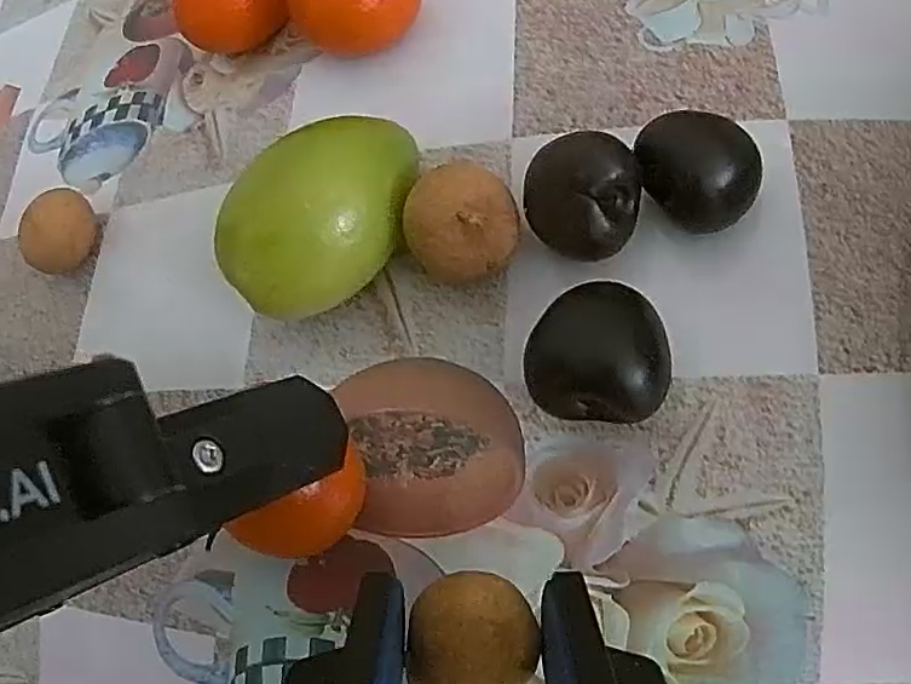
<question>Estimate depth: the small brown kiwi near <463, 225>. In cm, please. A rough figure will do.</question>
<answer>15</answer>
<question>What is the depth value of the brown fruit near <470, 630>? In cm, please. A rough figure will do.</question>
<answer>12</answer>
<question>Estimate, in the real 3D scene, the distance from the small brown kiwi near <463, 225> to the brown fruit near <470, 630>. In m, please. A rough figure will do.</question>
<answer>0.08</answer>
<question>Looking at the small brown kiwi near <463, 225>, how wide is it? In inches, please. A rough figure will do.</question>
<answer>1</answer>
